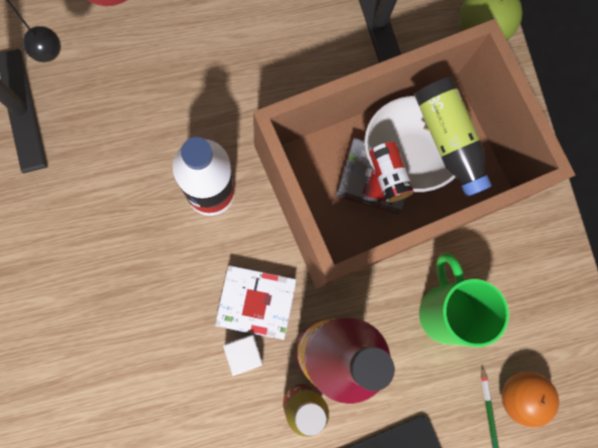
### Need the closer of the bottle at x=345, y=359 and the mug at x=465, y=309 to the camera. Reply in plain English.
The bottle is nearer.

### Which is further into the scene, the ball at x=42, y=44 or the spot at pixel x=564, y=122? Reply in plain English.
That would be the spot at pixel x=564, y=122.

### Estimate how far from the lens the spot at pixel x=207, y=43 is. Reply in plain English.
It's about 76.9 cm away.

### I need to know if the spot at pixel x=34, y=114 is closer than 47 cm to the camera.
No

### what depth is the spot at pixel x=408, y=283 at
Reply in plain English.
It's roughly 73.1 cm from the lens.

